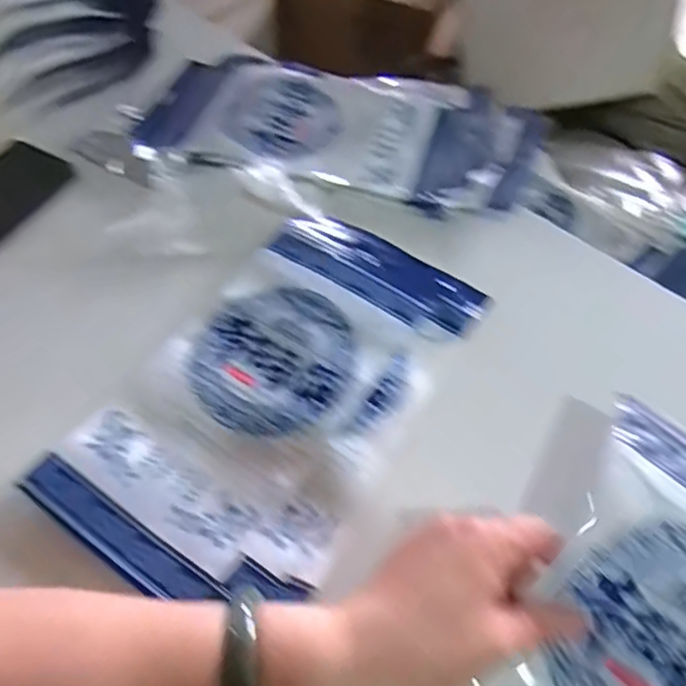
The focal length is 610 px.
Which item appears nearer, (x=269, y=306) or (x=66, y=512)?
(x=66, y=512)

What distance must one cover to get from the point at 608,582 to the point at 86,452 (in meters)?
0.327

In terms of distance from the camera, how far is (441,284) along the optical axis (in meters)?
0.513

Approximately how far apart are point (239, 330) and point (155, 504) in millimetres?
141

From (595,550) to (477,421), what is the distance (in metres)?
0.144

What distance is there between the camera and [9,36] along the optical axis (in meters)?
0.569

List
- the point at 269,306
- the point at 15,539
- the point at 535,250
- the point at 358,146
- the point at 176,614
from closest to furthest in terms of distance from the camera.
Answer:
the point at 176,614 → the point at 15,539 → the point at 269,306 → the point at 535,250 → the point at 358,146

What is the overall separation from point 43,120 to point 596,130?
89.0 centimetres

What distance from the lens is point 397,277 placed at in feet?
1.673

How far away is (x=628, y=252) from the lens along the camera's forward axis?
0.840 meters

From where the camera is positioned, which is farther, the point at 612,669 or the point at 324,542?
the point at 324,542

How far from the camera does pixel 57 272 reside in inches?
19.54

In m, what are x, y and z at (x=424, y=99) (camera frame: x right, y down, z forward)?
(0.087, -0.260, 0.651)

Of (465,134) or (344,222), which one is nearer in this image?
(344,222)

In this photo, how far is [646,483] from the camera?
1.095ft

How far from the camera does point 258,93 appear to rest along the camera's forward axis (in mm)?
628

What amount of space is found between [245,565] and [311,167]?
1.207 feet

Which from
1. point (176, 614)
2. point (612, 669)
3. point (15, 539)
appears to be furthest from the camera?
point (15, 539)

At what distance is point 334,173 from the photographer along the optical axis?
0.575 meters

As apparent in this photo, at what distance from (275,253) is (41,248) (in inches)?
7.89

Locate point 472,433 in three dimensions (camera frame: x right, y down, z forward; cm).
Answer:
(9.5, 6.6, 44.6)

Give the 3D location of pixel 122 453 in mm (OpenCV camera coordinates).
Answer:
(-149, 75, 412)

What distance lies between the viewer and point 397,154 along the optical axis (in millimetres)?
601
